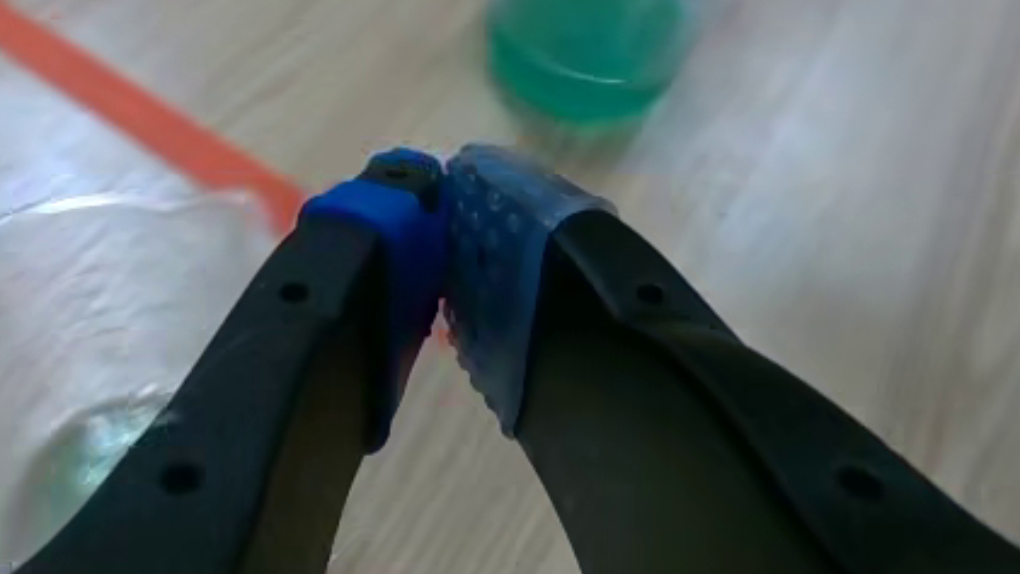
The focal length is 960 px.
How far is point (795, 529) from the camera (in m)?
0.065
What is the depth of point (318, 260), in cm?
10.0
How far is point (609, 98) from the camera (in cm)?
33.8
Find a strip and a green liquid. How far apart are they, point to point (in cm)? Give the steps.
Strip: at (219, 165), depth ≈ 32.7 cm
Green liquid: at (585, 49), depth ≈ 31.9 cm
Difference across the image ≈ 13.0 cm
Depth difference = 32.7 - 31.9 = 0.8 cm
Distance = sqrt(difference across the image^2 + depth difference^2) = sqrt(13.0^2 + 0.8^2) = 13.0 cm
